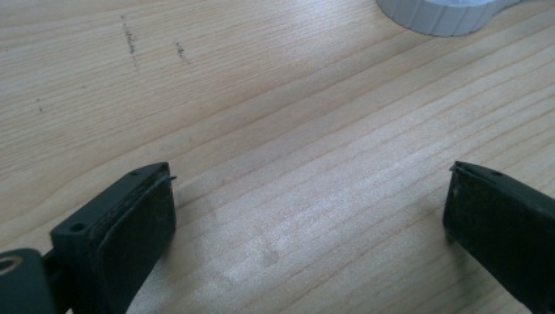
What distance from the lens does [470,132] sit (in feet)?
0.369

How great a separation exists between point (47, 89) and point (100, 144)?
0.138ft

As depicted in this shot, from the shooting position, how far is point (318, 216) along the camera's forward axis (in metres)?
0.099

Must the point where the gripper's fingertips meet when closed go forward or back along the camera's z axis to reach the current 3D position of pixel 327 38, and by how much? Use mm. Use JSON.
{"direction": "forward", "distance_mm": 24}

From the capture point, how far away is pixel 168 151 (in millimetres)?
111

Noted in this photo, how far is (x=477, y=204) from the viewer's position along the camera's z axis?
0.074 metres

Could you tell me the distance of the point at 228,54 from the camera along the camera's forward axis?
0.134 meters

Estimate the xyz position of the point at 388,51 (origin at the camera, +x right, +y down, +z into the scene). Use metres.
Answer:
(0.052, -0.050, 0.133)

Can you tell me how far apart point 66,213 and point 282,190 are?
77 mm

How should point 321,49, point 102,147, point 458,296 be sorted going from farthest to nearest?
point 321,49
point 102,147
point 458,296

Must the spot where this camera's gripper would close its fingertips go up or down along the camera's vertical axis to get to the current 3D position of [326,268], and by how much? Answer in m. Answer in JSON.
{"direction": "down", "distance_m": 0.028}

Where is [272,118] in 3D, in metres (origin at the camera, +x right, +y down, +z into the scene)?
(-0.002, -0.016, 0.117)

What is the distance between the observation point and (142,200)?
0.225ft

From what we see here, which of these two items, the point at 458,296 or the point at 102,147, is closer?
the point at 458,296

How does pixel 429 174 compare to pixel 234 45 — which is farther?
pixel 234 45

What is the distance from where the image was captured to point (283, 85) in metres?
0.125

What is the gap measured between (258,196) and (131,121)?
6.3cm

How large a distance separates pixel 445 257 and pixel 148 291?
96mm

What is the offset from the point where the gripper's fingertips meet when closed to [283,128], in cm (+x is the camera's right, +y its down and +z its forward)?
(-0.7, -1.9, 0.1)

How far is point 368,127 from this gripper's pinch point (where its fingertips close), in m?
0.033

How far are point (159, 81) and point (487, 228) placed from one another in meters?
0.131

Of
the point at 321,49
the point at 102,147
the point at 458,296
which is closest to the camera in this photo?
the point at 458,296

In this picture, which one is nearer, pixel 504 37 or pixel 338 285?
pixel 338 285

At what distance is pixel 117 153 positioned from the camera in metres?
0.111

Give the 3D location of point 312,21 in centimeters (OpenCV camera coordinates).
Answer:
(1.7, -6.9, 14.3)

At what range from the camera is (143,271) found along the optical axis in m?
0.070

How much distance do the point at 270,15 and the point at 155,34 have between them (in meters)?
0.059
